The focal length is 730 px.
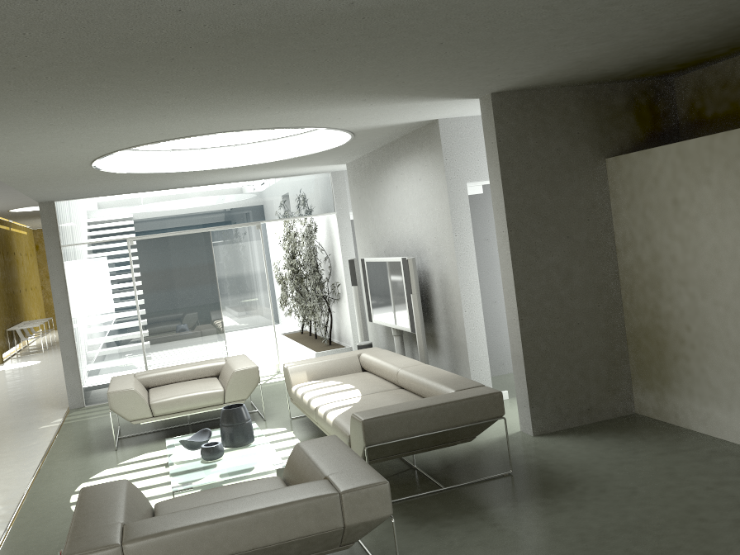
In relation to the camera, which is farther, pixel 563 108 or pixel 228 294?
pixel 228 294

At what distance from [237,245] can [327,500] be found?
6.98 metres

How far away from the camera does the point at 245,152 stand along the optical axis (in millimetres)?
8170

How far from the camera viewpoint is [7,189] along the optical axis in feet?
40.4

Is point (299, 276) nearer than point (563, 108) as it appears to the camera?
No

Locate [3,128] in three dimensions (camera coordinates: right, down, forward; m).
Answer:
(-2.29, -0.93, 4.52)

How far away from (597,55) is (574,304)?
2.01 meters

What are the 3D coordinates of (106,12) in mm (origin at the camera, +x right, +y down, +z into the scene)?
(-988, -994, 2717)

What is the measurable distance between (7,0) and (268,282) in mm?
7741

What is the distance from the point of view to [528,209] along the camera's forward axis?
18.9 feet

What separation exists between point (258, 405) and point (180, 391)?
1163mm

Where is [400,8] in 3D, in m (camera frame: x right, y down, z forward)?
(0.13, -1.17, 3.17)

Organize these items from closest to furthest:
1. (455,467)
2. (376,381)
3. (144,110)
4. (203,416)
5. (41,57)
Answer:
(41,57)
(144,110)
(455,467)
(376,381)
(203,416)

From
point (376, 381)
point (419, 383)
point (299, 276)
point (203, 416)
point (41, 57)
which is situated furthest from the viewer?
point (299, 276)

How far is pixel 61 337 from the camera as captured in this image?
30.9ft

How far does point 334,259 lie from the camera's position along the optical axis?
10.9m

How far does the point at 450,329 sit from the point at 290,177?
4170 mm

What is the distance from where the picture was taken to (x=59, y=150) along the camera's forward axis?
18.4 ft

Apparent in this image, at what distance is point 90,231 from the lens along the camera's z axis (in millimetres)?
9492

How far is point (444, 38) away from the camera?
12.4ft

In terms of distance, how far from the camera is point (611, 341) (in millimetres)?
6006

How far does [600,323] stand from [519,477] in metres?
1.66

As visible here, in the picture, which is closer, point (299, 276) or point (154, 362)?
point (154, 362)
